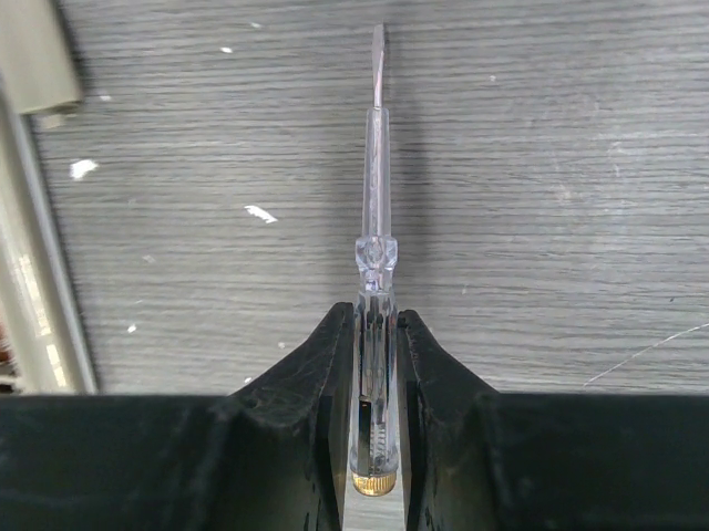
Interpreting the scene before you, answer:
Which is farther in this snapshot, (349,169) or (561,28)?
(349,169)

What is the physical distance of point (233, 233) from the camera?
0.169 meters

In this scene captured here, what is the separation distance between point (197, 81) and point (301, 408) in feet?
0.386

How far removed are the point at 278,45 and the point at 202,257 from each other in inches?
3.03

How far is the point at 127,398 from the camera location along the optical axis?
0.035 meters

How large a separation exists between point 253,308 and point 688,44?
15.8cm

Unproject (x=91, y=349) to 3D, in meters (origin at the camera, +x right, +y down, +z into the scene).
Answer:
(-0.107, 0.034, 0.202)

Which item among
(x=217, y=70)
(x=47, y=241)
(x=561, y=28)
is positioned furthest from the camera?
(x=47, y=241)

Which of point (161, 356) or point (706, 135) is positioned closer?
point (706, 135)

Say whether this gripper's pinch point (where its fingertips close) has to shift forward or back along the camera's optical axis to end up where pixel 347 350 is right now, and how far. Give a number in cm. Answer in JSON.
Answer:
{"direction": "back", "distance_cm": 3.8}

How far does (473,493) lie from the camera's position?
0.133 ft

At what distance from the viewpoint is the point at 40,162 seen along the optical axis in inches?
6.79

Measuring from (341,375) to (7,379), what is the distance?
15.7 centimetres

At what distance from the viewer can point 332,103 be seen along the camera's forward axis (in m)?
0.145

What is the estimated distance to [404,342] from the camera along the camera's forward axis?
0.367 feet

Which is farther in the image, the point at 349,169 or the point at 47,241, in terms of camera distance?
the point at 47,241

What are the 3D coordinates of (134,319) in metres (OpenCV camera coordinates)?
(-0.085, 0.021, 0.191)

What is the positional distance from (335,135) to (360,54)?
0.025 meters

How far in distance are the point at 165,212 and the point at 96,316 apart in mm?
58

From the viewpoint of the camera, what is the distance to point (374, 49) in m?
0.135

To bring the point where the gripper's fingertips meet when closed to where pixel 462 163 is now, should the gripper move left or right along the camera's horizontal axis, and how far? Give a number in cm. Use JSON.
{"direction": "right", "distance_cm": 2.7}

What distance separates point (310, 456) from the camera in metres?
0.061

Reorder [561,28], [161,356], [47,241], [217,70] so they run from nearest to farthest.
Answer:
[561,28], [217,70], [47,241], [161,356]

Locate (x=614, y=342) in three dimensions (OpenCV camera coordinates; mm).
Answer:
(89, 26, 157)

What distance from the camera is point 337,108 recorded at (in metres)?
0.146

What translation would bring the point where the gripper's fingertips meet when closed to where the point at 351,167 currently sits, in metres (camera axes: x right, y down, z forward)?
(-0.007, -0.048, 0.003)

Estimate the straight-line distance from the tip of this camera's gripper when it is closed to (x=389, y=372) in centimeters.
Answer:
2.0
